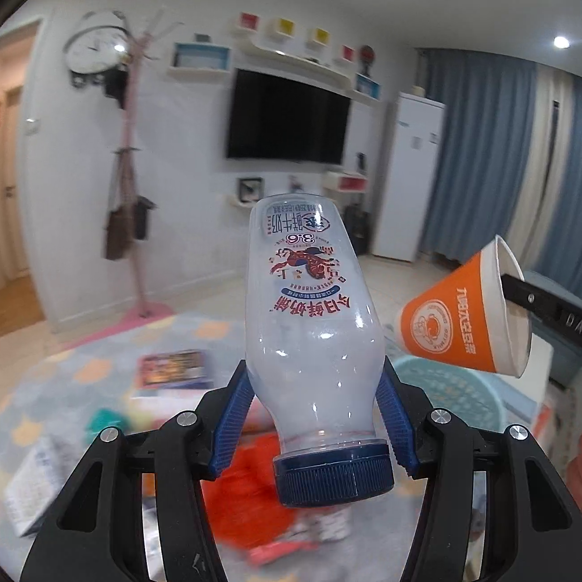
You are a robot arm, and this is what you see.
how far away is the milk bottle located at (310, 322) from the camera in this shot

~4 in

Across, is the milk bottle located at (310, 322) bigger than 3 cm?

Yes

